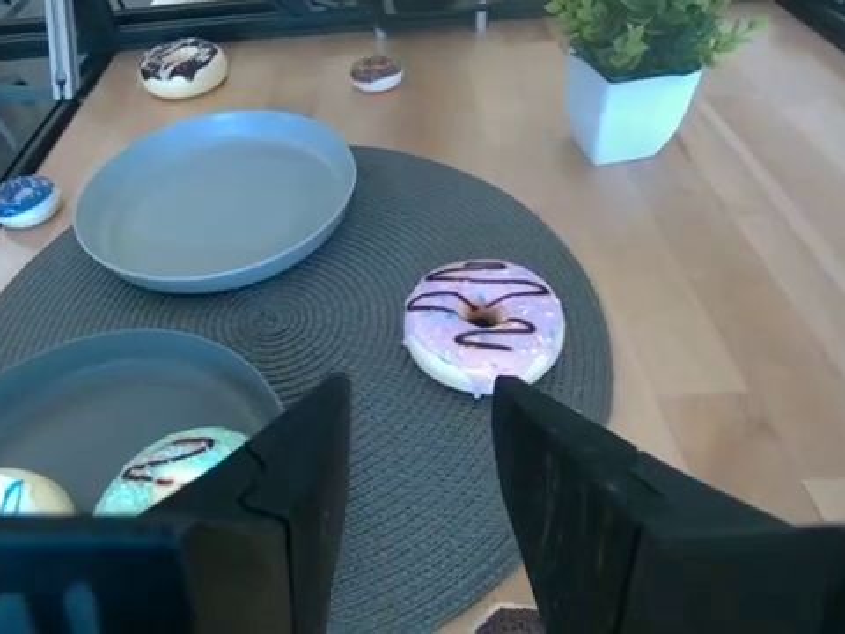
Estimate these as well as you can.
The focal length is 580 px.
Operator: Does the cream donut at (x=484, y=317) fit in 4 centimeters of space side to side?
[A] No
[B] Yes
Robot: A
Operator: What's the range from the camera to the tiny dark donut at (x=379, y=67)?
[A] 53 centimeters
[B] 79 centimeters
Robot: A
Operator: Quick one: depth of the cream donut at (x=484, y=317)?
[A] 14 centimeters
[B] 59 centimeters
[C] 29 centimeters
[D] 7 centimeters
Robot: C
